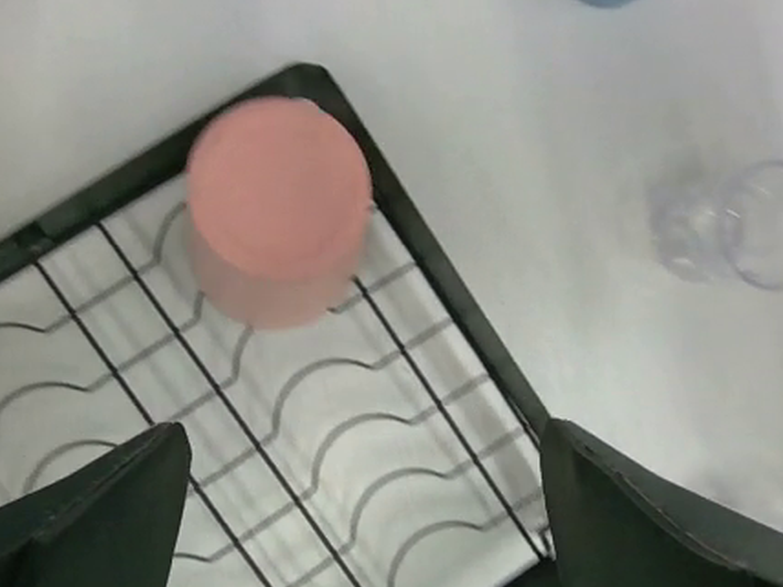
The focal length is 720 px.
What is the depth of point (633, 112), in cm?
41.1
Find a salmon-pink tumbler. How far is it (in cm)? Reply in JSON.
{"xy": [277, 178], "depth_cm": 23.2}
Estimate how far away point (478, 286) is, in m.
0.402
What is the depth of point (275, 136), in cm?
23.2
